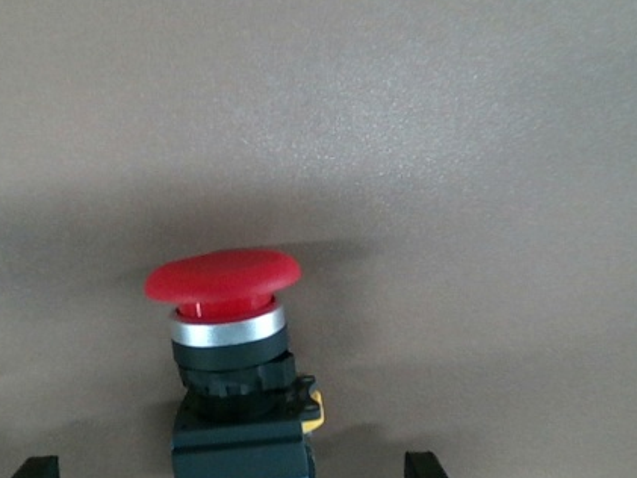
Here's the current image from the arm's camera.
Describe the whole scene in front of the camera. A red mushroom-shaped push button with a silver collar and a black body sits against a plain greyish-beige surface. A small yellow piece sticks out from the side of its black base. Two dark tips, probably the gripper's fingers, show at the bottom edge of the view.
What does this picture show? It shows a red mushroom-head push button with a black base against a plain greyish-beige surface, with two dark tips at the bottom edge.
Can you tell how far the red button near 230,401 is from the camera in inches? 6 in.
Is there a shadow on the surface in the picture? Yes, there are soft shadows on the surface.
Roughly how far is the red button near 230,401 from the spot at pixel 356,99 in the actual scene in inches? 3 in.
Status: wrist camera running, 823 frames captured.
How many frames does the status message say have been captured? The status message says 823 frames have been captured.
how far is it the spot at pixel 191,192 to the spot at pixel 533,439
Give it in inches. 5 in.
